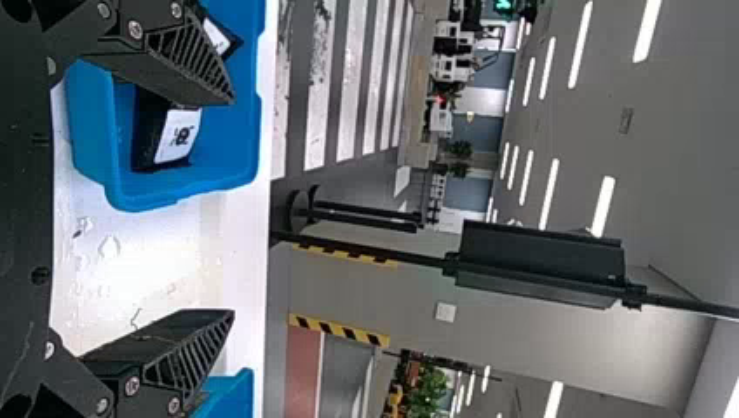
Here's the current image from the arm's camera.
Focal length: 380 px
the camera and point (159, 223) less than 0.2 meters apart?
nope
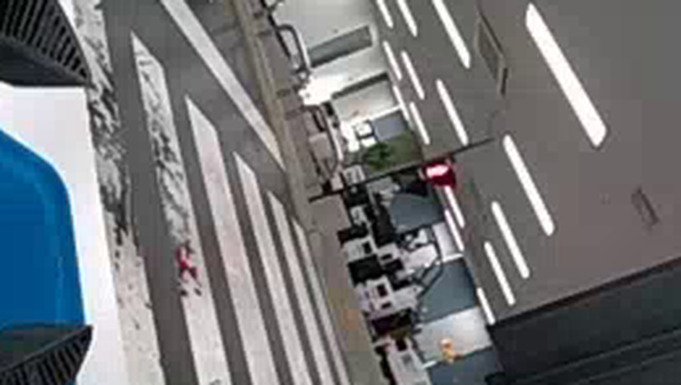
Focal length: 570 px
the camera and point (365, 360) less than 4 meters apart?
nope
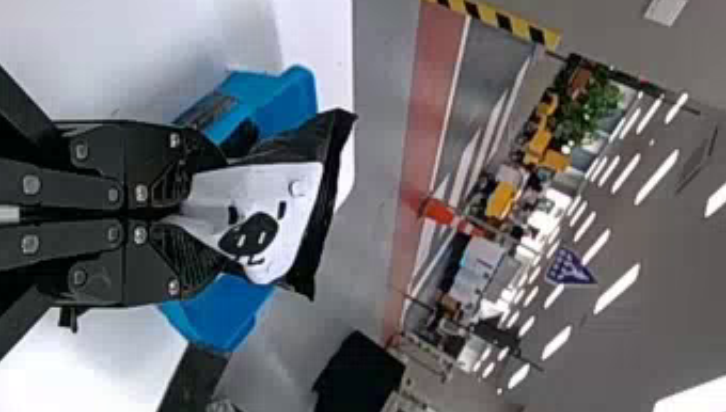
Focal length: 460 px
the camera and point (214, 67) less than 0.2 meters apart?
nope
